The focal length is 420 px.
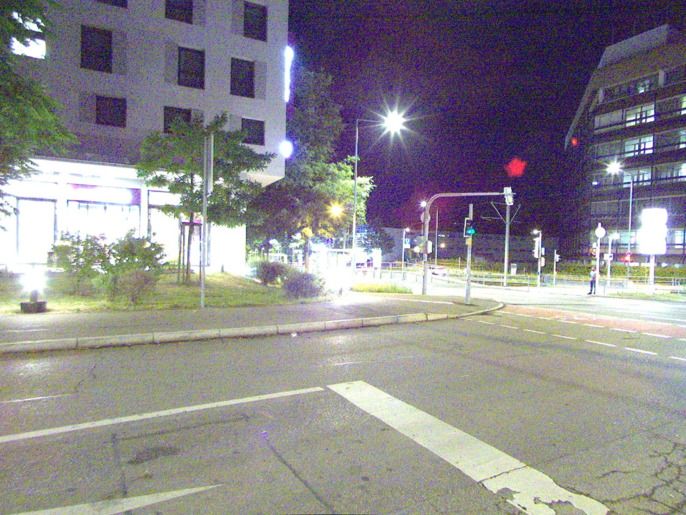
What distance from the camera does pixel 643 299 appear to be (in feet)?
64.4

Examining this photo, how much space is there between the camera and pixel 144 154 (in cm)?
1351

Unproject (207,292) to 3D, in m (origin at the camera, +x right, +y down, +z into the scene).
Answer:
(-3.97, 0.98, 12.23)

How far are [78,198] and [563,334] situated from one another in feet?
63.3

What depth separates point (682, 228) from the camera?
50.9 m

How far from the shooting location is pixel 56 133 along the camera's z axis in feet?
27.2

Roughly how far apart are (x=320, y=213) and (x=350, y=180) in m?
3.81

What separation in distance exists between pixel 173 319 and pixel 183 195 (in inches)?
236

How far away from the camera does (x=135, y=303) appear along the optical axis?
29.6ft

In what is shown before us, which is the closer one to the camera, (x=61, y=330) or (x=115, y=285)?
(x=61, y=330)

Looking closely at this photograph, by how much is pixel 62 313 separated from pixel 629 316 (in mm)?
13854

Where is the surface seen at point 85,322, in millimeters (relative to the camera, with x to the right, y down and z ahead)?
(-4404, 1062, 7095)

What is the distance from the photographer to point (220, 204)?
43.3 ft

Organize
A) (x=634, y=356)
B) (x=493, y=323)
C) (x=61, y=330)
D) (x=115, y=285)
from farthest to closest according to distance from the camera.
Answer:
(x=493, y=323) → (x=115, y=285) → (x=634, y=356) → (x=61, y=330)

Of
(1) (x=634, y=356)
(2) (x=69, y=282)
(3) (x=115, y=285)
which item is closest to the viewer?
(1) (x=634, y=356)

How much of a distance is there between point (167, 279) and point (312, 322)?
766 cm

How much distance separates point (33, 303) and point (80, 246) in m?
3.11

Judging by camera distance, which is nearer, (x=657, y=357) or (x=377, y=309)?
(x=657, y=357)

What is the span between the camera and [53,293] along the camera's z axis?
32.4 feet

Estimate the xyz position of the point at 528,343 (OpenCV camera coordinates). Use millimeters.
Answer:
(3272, 1467, 7525)

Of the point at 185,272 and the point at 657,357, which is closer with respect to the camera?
the point at 657,357

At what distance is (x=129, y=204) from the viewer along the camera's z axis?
1914 centimetres

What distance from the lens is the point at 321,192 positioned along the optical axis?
29.1 metres
